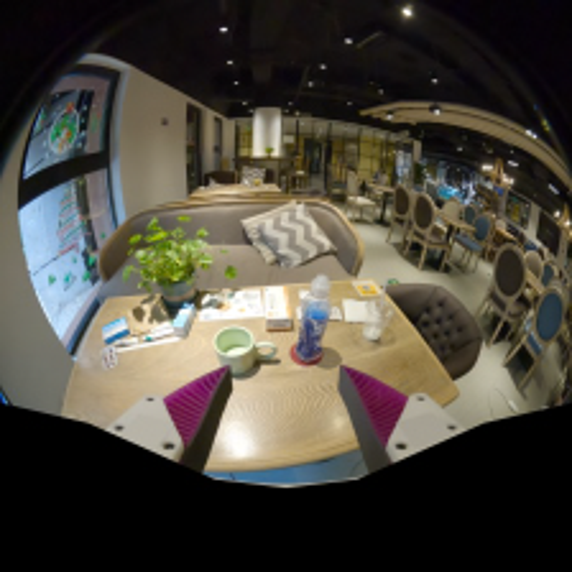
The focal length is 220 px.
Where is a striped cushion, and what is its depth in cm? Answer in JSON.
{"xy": [294, 236], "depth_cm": 146.0}
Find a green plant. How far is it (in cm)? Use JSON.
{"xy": [167, 259], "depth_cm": 60.8}
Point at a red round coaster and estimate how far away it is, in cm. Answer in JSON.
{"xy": [292, 351], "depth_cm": 60.0}
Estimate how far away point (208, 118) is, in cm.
358.3
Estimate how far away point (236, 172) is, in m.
3.574
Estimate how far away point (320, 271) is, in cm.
137.9
